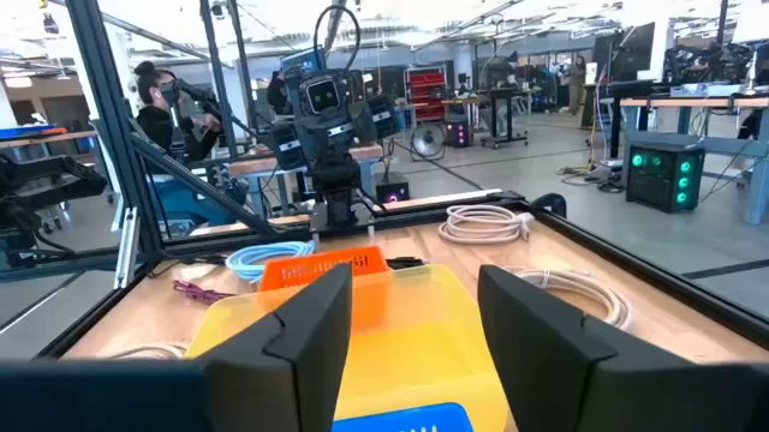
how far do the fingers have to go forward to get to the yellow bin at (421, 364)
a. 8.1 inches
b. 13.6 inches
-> a
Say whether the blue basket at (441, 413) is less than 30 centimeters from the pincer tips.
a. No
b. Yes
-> b
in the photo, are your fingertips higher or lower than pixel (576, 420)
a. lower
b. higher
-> b
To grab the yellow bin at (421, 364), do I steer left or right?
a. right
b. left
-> a
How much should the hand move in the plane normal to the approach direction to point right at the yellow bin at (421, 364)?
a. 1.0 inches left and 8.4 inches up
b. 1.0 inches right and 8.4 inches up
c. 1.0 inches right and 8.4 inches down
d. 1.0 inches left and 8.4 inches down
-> c
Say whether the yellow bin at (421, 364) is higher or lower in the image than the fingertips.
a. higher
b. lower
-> b
